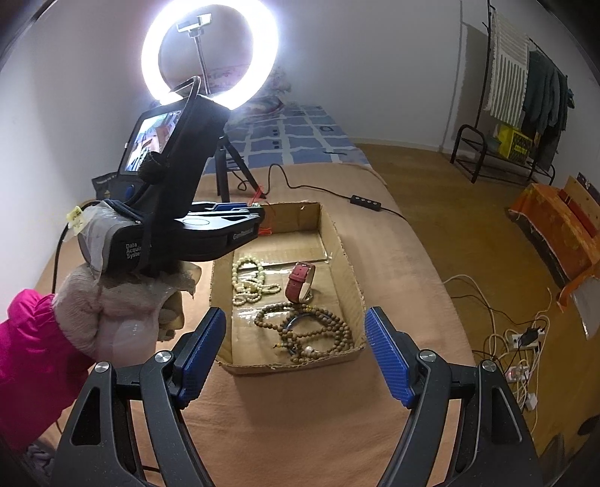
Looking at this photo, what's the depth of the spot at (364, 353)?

The camera is 10.6 inches from the spot at (364, 353).

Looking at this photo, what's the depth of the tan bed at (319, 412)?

The camera is 8.6 inches from the tan bed at (319, 412).

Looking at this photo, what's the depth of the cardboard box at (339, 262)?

The camera is 12.8 inches from the cardboard box at (339, 262).

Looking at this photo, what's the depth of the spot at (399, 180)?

The camera is 49.4 inches from the spot at (399, 180).

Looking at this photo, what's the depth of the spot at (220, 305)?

The camera is 11.0 inches from the spot at (220, 305).

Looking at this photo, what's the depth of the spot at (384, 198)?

The camera is 20.5 inches from the spot at (384, 198).

